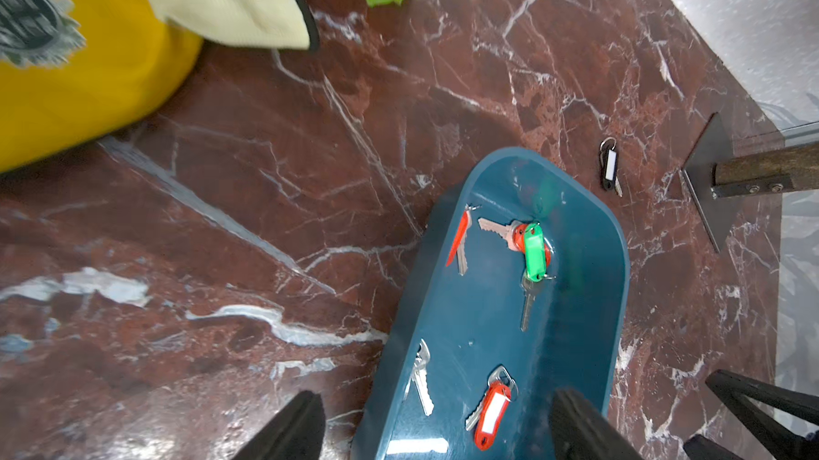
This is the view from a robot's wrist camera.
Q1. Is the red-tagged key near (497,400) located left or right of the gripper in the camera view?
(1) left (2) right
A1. (2)

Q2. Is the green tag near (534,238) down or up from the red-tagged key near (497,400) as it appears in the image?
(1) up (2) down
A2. (1)

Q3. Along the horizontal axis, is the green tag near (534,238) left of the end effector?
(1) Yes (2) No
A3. (2)

